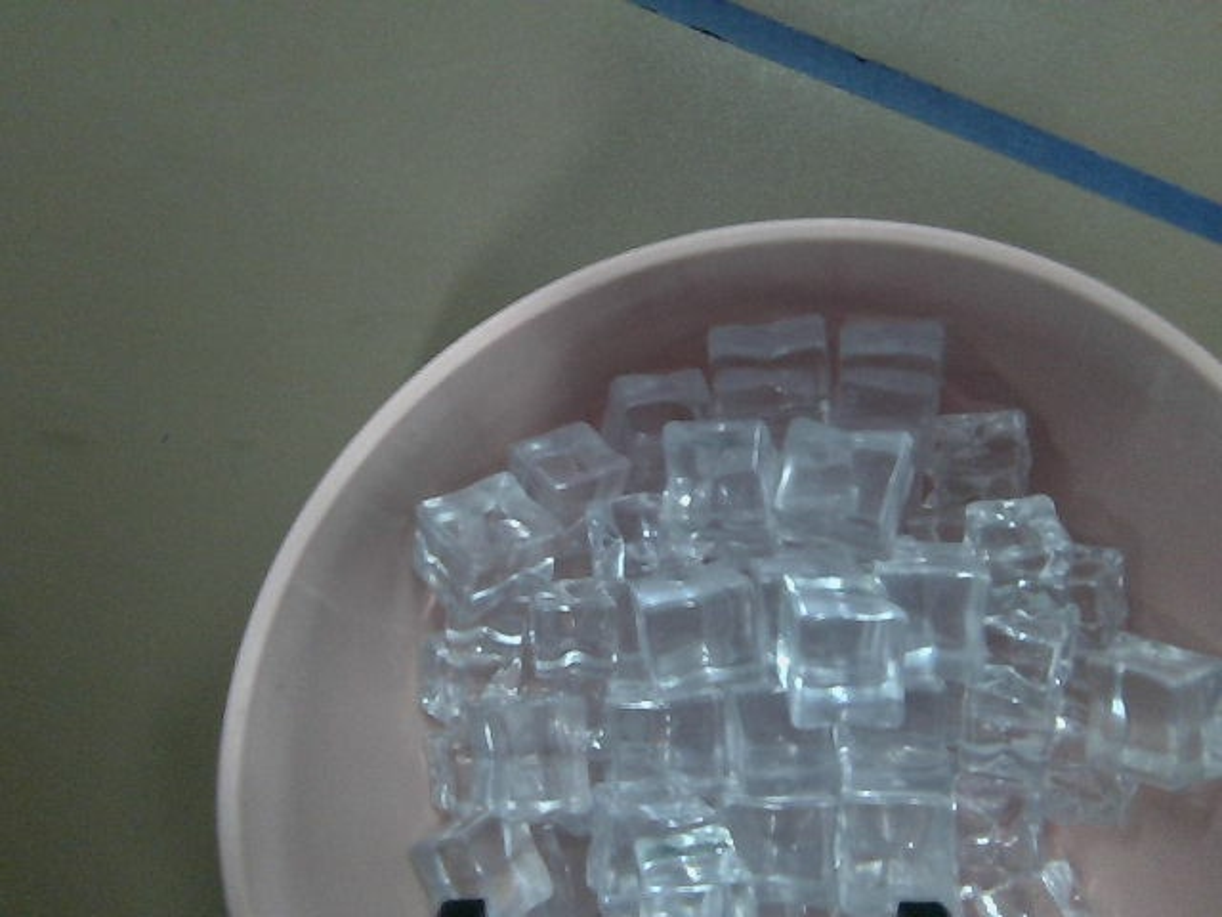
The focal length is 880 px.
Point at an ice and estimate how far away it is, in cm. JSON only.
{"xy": [642, 402], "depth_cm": 19.6}
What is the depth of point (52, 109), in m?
0.24
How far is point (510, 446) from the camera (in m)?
0.20
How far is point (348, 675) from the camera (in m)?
0.18
